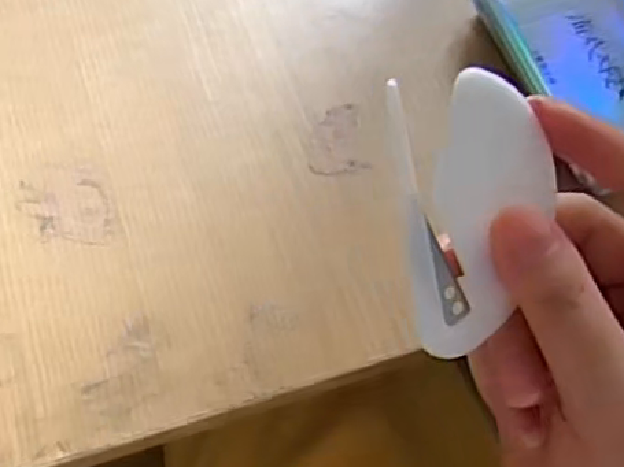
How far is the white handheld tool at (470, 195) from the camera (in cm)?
20.8
